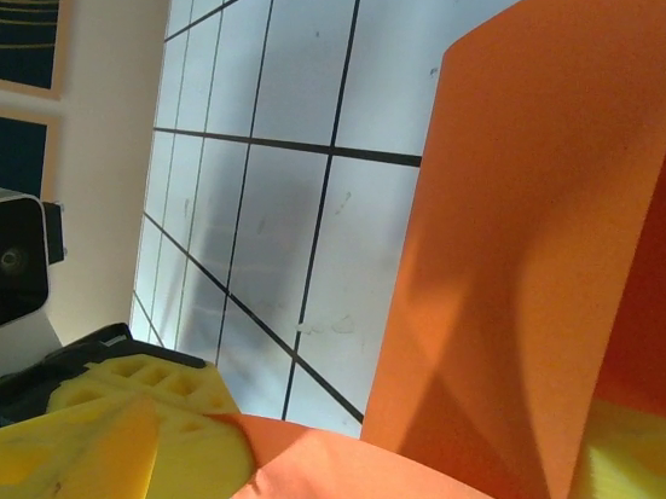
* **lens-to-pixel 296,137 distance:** 0.246 metres
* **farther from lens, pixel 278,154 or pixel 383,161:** pixel 278,154
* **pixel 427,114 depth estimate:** 0.166 metres
